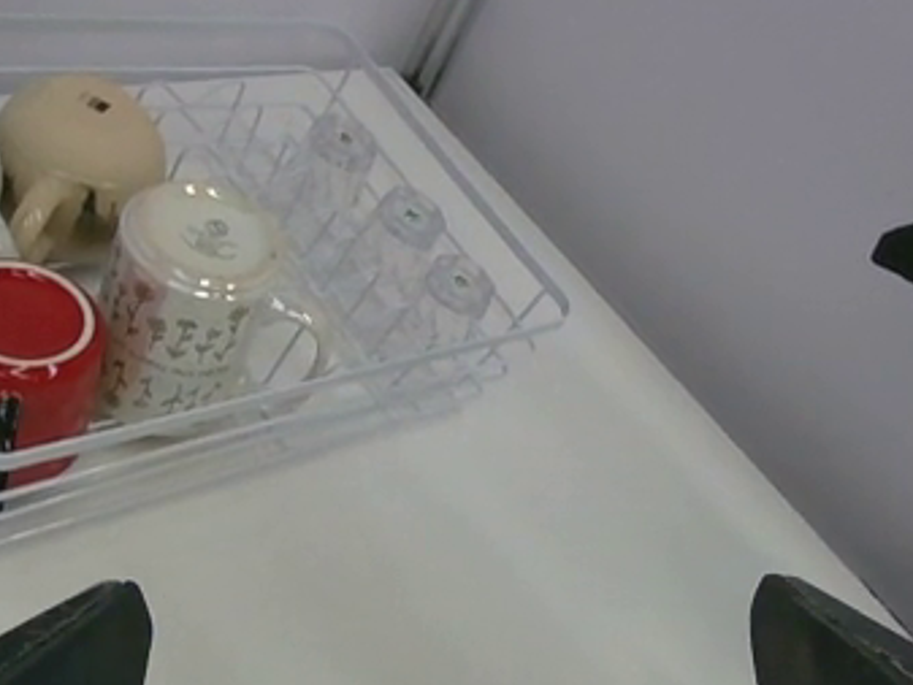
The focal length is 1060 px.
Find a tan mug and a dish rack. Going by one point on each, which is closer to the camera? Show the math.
Tan mug: at (79, 144), depth ~ 59.6 cm
Dish rack: at (237, 90), depth ~ 87.6 cm
Comparison: 59.6 < 87.6
Closer to the camera: tan mug
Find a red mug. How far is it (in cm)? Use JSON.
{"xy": [12, 339], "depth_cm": 49.8}
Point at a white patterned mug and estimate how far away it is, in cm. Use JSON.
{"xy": [193, 277], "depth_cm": 52.8}
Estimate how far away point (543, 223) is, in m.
1.03
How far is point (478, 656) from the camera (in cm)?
63.6
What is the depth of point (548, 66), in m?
0.97
